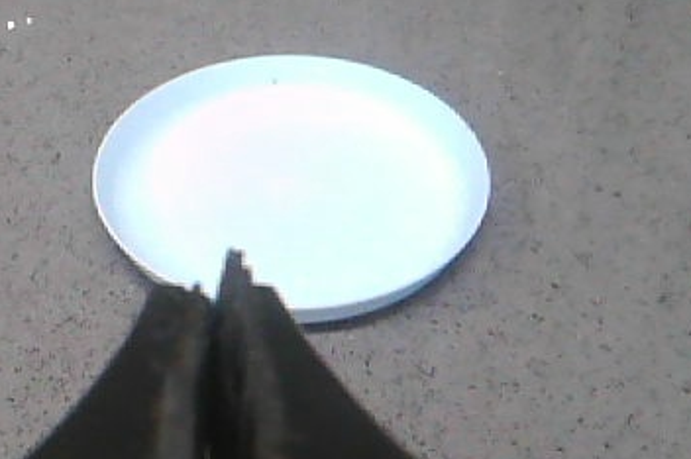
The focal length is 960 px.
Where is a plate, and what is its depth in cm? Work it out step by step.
Pixel: (322, 167)
Endpoints: (110, 128), (472, 233)
Span in pixels = sqrt((472 - 110)^2 + (233 - 128)^2) = 377 px
Physical span: about 18.2 cm
Distance from the camera = focal length * physical span / span in pixels = 960 * 18.2 / 377 = 46.3 cm
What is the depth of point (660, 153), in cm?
47.6
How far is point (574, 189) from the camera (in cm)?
46.0
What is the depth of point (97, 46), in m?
0.582
